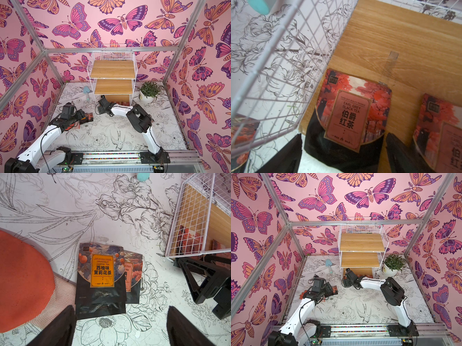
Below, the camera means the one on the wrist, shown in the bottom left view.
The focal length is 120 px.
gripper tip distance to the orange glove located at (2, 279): 162 mm
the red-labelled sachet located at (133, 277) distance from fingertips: 128 mm
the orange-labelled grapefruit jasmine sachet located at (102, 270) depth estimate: 188 mm
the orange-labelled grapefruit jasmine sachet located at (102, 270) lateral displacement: Left by 31 mm
